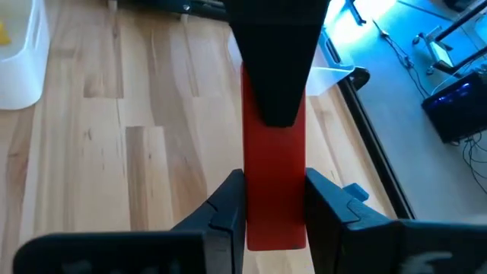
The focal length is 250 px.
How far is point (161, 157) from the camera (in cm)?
30.2
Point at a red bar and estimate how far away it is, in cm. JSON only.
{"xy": [275, 156], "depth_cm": 9.5}
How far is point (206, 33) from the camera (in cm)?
43.3
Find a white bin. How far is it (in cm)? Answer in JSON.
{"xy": [16, 95], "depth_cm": 24.2}
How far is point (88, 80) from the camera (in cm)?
30.7
